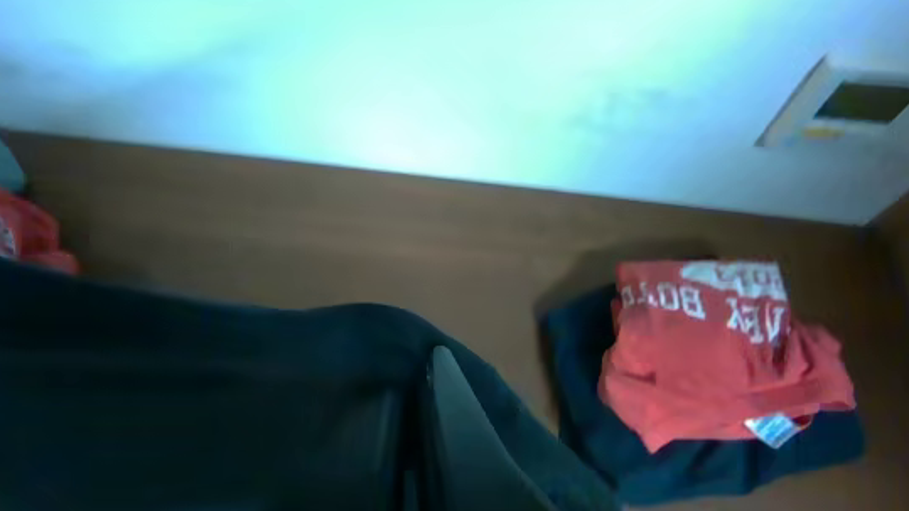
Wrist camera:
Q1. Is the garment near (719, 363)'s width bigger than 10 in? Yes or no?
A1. no

